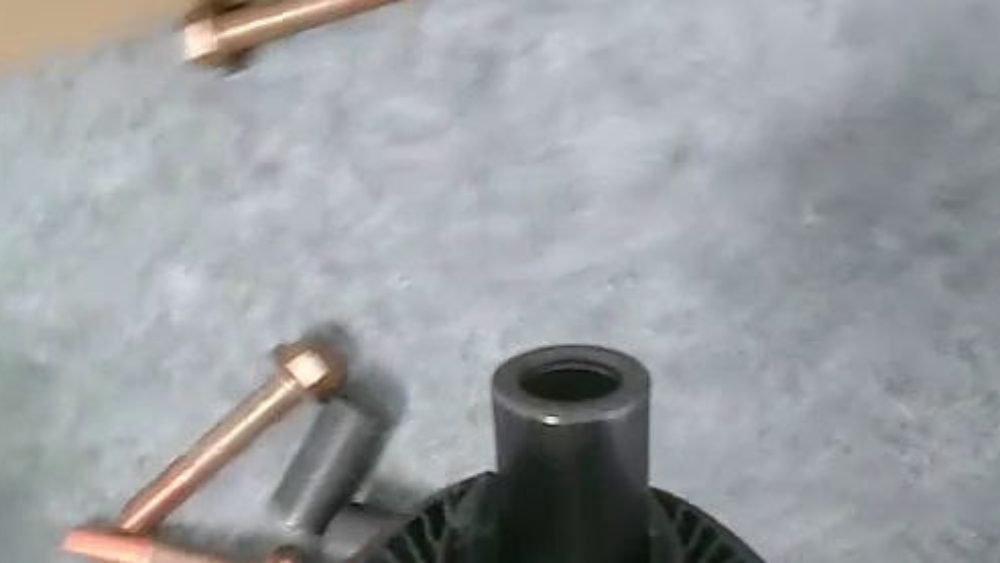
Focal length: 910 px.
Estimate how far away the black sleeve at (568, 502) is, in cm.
11.7
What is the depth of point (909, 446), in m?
0.232
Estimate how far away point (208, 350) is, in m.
0.260
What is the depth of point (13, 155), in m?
0.273
